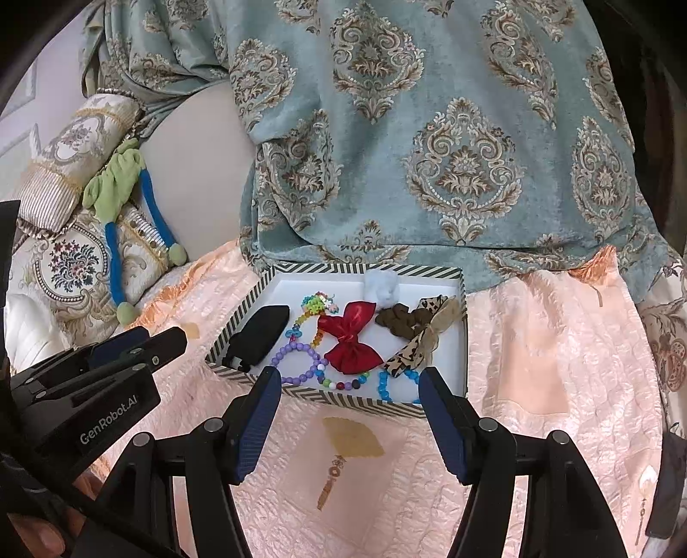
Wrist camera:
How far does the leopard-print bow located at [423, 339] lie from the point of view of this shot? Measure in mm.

About 292 mm

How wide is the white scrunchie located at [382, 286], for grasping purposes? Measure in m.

About 0.051 m

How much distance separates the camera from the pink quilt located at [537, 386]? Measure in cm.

About 23.7 cm

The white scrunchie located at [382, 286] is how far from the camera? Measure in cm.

About 36.0 cm

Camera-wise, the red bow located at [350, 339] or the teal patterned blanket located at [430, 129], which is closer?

The red bow

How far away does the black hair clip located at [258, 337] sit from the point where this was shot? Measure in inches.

About 13.4 in

